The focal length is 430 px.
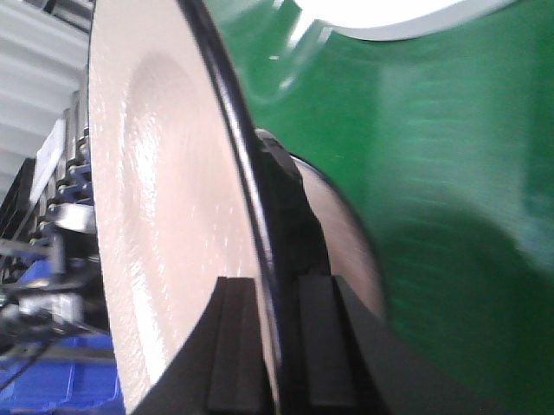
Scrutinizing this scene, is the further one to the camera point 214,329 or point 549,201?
point 549,201

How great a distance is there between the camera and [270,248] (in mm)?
99

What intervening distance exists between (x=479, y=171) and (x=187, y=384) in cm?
31.9

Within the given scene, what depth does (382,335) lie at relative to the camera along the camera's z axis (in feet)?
0.276

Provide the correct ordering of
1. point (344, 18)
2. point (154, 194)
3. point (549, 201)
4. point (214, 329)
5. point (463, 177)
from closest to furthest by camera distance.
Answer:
point (214, 329) < point (154, 194) < point (549, 201) < point (463, 177) < point (344, 18)

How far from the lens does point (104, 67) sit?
0.205m

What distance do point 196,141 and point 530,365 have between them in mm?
278

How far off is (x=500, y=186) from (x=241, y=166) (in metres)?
0.276

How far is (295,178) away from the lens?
0.492 feet

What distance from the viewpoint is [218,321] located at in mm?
90

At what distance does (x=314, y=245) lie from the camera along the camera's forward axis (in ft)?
0.416

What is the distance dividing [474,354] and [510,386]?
3.2cm

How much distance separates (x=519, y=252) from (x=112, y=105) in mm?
278

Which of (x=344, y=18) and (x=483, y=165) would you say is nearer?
(x=483, y=165)

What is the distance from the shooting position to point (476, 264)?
1.034 ft

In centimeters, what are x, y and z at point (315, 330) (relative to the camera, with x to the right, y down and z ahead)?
(0.8, 2.9, 8.9)

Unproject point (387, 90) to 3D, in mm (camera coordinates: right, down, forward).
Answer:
(112, -104, 432)

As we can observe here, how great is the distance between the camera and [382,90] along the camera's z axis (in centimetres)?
43.7

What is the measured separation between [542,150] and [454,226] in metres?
0.083

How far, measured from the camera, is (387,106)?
1.398ft

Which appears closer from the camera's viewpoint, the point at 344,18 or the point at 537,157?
the point at 537,157

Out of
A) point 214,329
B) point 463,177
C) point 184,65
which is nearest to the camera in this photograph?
point 214,329

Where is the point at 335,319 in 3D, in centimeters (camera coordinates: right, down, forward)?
(1.3, 2.8, 9.3)
